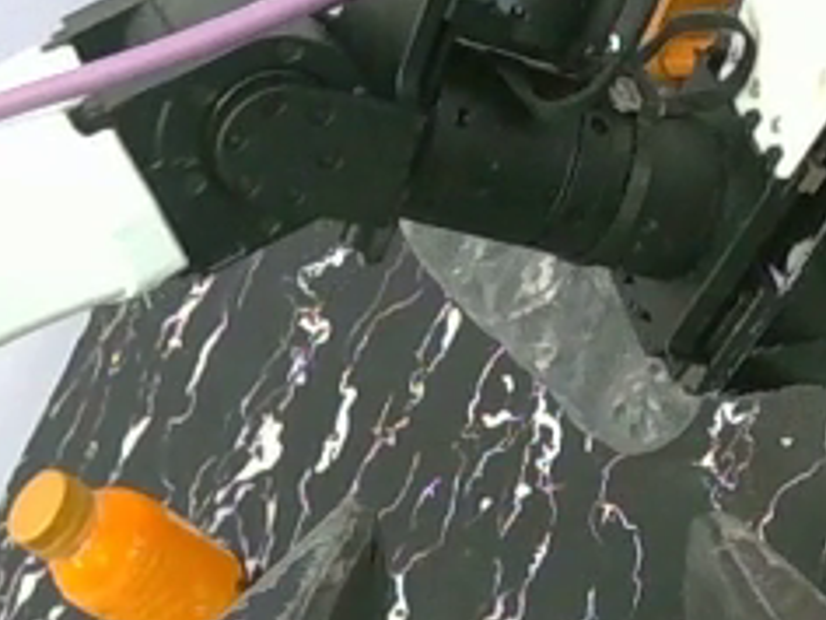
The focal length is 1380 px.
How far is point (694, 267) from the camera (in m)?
0.443
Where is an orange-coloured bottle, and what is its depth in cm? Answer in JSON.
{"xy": [131, 565], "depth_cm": 66.9}
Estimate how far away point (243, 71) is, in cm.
34.6
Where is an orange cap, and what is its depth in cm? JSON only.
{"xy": [54, 509], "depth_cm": 64.9}
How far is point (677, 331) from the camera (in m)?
0.449
